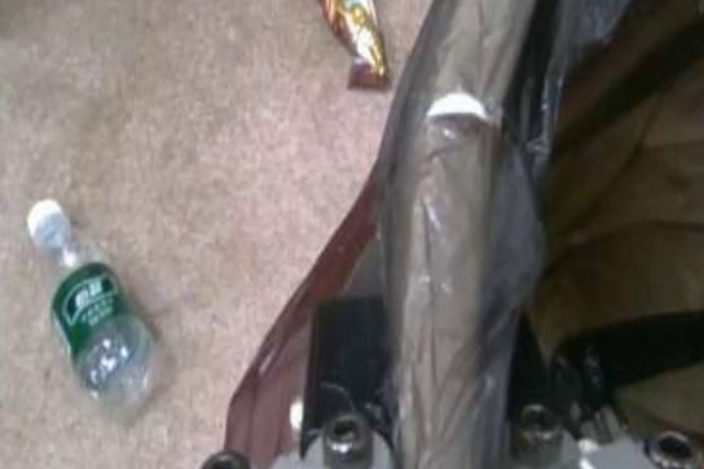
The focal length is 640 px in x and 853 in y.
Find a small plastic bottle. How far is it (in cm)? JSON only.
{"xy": [108, 341], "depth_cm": 52.4}
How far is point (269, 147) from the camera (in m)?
0.659
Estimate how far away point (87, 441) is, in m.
0.548
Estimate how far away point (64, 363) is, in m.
0.582
